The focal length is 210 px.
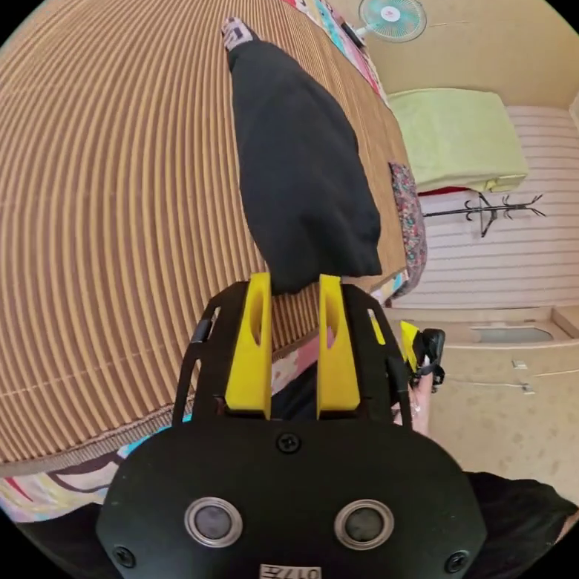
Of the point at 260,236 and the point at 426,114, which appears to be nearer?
the point at 260,236

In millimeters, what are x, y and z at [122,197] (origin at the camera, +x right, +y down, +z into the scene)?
(-112, -59, 105)

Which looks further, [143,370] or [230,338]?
[143,370]

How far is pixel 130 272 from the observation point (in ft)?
0.374

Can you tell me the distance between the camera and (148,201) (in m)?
0.121

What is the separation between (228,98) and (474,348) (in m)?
1.879

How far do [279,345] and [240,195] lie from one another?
147 mm

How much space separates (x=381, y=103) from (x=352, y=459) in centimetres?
119.7

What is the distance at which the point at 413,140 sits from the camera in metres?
1.439

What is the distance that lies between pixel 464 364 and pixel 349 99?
1534 millimetres

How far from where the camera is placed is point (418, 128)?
4.459 ft

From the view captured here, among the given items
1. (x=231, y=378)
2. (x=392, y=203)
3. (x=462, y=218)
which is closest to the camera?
(x=231, y=378)

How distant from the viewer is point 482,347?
3.763ft

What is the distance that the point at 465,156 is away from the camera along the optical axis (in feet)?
3.951

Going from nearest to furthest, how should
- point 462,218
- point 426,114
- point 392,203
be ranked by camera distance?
1. point 392,203
2. point 426,114
3. point 462,218

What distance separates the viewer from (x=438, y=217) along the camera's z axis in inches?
72.76

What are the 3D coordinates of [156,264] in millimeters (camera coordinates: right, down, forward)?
(-92, -16, 128)

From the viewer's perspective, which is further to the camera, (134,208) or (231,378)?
(134,208)

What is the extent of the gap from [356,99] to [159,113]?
2.125 ft

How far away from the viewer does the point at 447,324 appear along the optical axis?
200.9 cm

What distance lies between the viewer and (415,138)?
1418mm

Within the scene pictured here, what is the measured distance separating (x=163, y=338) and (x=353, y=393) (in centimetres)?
12.8

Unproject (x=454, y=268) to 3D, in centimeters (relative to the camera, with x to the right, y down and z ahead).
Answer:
(186.7, -22.0, 192.2)
